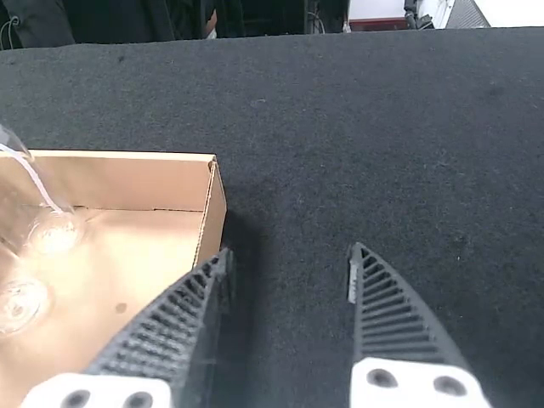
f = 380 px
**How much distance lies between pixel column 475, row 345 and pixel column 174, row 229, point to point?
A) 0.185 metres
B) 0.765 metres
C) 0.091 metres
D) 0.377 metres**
A

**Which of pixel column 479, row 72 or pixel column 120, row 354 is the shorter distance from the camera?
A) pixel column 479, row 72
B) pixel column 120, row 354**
B

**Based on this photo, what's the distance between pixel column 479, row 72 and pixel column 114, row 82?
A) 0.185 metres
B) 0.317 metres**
B

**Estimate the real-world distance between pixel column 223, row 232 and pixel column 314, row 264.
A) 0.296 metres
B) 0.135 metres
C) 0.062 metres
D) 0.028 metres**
C

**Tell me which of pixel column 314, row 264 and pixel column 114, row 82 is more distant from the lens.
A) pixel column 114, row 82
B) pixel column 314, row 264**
A

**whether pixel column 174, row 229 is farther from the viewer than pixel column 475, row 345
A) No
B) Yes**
B

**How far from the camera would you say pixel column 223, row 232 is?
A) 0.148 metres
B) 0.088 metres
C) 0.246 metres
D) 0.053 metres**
C

